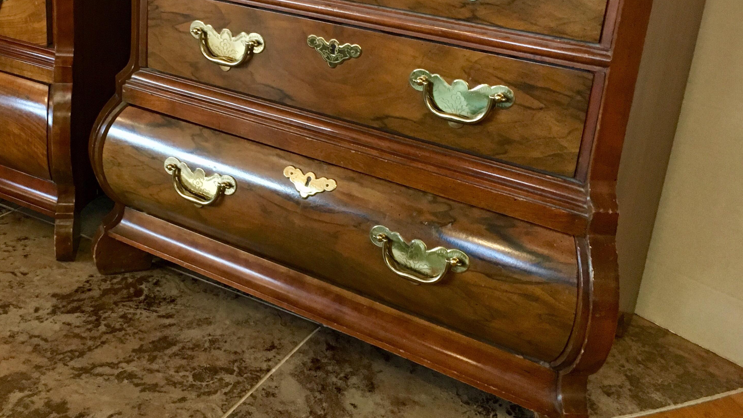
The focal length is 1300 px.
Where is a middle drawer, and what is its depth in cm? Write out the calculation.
Location: (377, 78)
Endpoints: (150, 26), (582, 127)
Span in pixels = sqrt((582 - 150)**2 + (127 - 26)**2) = 444 px
Real span ~ 43.1 cm
Depth = focal length * real span / span in pixels = 1300 * 43.1 / 444 = 126.2 cm
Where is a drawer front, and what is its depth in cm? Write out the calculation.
Location: (344, 226)
Endpoints: (107, 144), (573, 308)
Span in pixels = sqrt((573 - 107)**2 + (308 - 144)**2) = 494 px
Real span ~ 48.9 cm
Depth = focal length * real span / span in pixels = 1300 * 48.9 / 494 = 128.7 cm
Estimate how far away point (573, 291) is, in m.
1.167
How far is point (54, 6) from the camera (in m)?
1.485
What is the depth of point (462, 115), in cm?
121.9
